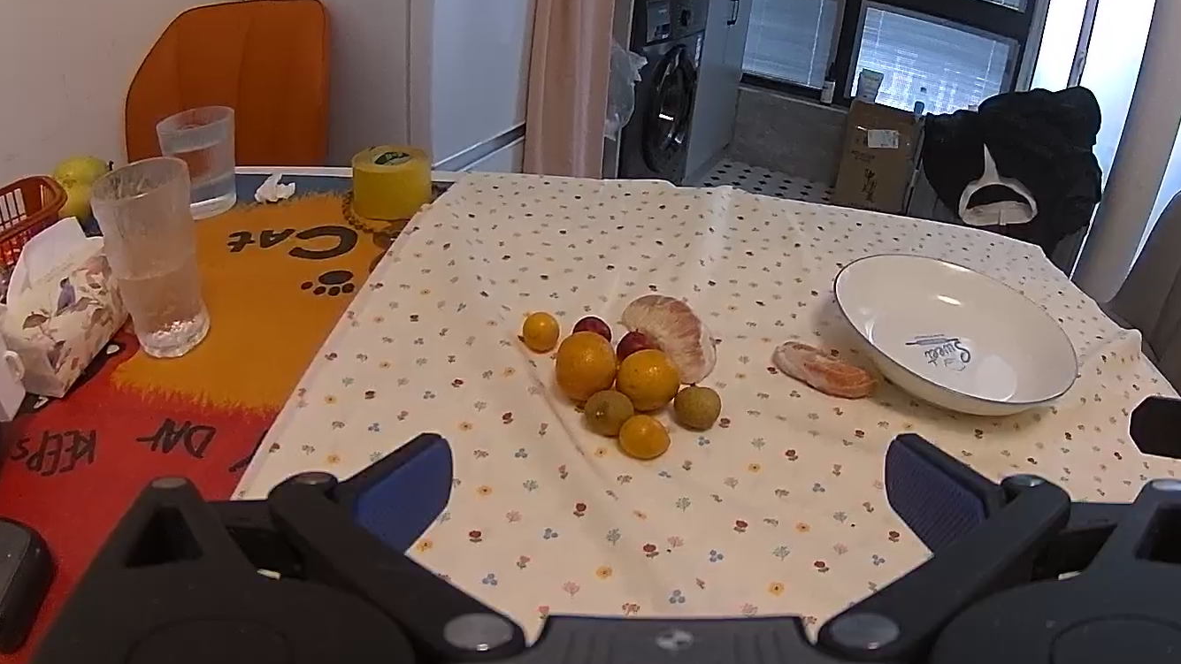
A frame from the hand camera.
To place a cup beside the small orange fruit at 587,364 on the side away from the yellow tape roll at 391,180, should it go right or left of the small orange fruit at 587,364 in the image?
right
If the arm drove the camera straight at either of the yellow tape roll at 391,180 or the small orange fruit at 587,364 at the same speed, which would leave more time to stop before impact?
the yellow tape roll
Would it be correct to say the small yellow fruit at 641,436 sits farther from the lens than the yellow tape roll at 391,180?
no
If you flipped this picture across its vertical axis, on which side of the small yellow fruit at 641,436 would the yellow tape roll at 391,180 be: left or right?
right
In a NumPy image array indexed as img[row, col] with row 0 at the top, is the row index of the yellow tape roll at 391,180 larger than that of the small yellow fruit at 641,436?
no
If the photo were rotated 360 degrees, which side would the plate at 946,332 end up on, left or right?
right
